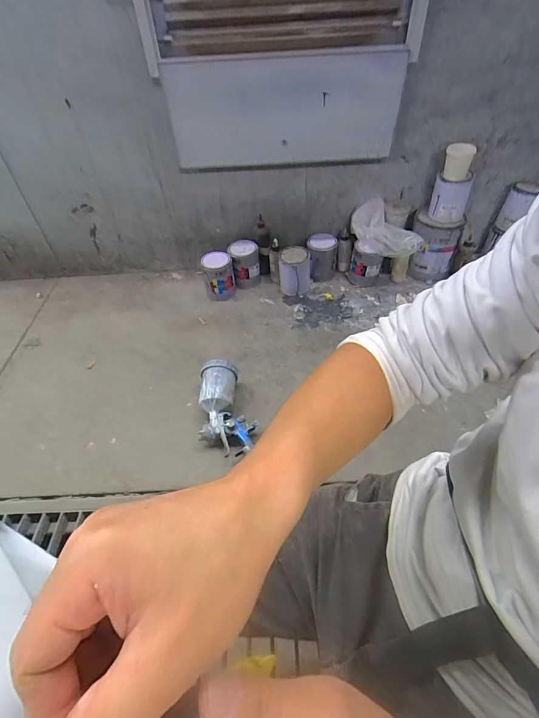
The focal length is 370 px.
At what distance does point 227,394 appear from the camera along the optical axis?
0.95m

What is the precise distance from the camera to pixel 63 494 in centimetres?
85.5

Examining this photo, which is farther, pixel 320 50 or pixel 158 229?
pixel 158 229

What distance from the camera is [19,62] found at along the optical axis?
3.286 feet

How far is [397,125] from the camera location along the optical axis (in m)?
1.08

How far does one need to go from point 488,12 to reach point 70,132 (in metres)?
1.17

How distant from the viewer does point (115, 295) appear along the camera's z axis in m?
1.34

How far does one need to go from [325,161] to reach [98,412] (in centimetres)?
100.1

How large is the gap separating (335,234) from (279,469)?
4.162ft

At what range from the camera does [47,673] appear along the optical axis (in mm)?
132

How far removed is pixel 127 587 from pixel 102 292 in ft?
4.51

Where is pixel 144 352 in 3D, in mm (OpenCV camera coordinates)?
(-375, -19, 1113)

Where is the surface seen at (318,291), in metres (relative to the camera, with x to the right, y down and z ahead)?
(0.174, -0.236, 1.306)

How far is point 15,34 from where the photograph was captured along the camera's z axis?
0.97 m

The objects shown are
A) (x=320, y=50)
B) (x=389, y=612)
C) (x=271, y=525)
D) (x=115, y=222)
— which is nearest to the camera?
(x=271, y=525)

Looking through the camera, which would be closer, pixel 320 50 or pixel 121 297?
pixel 320 50

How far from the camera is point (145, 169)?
1213 millimetres

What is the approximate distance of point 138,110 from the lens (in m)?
1.07

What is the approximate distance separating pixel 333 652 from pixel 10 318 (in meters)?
1.38

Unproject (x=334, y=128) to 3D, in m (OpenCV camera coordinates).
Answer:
(0.188, -0.665, 1.069)

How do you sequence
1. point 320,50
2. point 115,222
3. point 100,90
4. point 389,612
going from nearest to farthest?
point 389,612 → point 320,50 → point 100,90 → point 115,222

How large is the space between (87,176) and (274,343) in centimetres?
83.0

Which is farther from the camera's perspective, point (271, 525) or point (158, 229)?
point (158, 229)
